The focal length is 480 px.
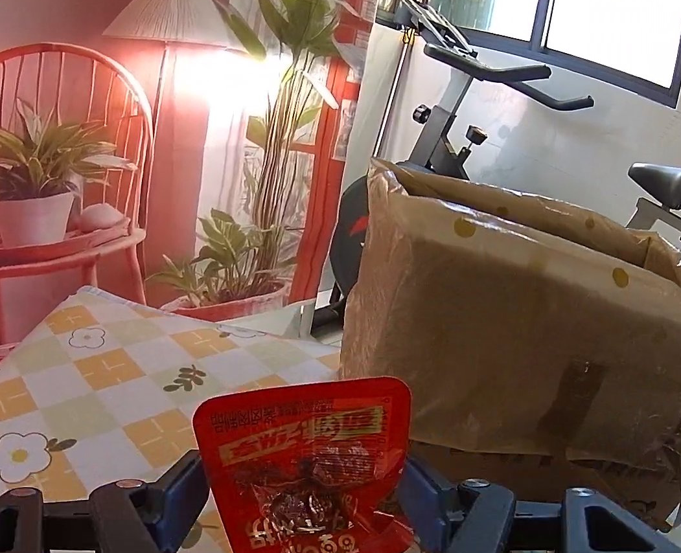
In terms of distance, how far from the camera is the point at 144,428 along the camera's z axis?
1.178 feet

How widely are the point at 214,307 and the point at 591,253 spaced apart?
92.7 cm

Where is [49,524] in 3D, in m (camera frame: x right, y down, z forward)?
(-0.057, 0.048, 0.074)

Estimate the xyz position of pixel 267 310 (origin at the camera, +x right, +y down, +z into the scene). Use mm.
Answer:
(-178, 82, 1180)

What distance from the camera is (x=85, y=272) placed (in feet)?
2.58

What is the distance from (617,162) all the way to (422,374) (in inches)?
48.32

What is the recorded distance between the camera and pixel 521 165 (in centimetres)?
140.3

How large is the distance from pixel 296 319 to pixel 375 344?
101.8 centimetres

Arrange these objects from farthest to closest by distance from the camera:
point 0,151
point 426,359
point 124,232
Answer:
point 124,232 → point 0,151 → point 426,359

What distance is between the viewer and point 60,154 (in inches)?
26.30

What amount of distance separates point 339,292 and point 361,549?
1414mm

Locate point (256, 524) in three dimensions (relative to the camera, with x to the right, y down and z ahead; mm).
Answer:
(-23, 70, 123)

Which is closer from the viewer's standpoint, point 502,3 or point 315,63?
point 315,63

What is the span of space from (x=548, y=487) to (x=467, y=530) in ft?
0.86

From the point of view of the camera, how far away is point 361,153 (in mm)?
1622

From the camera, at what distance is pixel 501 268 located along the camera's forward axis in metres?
0.23

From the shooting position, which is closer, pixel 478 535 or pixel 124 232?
pixel 478 535

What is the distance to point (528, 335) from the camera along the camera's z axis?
0.24m

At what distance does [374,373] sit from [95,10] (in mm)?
704

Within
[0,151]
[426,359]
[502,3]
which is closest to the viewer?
[426,359]

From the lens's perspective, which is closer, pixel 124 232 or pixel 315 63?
pixel 124 232

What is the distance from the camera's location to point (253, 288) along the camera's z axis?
3.662 feet

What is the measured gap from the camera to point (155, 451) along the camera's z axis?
33.9cm
